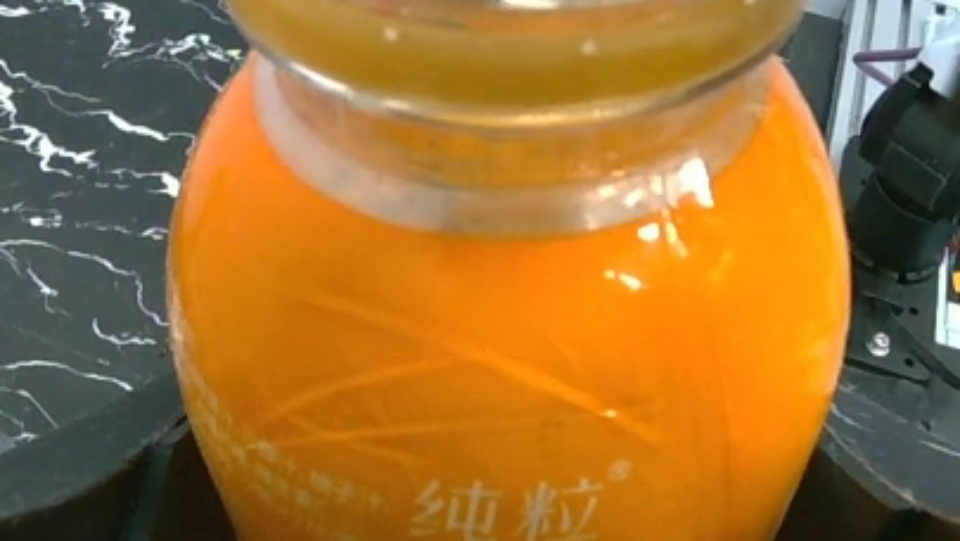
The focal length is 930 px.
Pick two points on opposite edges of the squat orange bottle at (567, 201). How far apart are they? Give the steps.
Physical size ≈ 5.7 cm
Edge pixels: (182, 196), (836, 206)
Size in the image = sqrt((836 - 182)^2 + (206 - 196)^2) = 654 px
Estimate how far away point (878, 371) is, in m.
0.548
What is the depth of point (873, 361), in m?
0.550
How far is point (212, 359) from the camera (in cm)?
7.4
